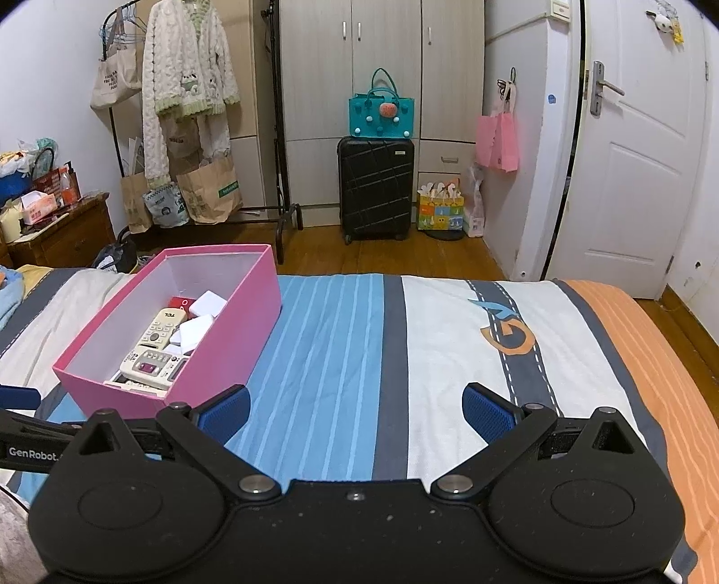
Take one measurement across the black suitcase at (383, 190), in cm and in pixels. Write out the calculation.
Real size: about 35.6 cm
Edge pixels: (339, 190), (412, 190)
Size in the image = 412 - 339 = 73 px
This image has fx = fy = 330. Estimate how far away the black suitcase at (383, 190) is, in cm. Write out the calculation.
Depth = focal length * real size / size in the image = 330 * 35.6 / 73 = 160.9 cm
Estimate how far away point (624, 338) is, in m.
0.404
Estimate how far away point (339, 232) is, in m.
1.794
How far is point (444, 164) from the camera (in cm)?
166.8
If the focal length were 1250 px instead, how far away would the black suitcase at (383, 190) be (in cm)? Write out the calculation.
Depth = focal length * real size / size in the image = 1250 * 35.6 / 73 = 609.6 cm
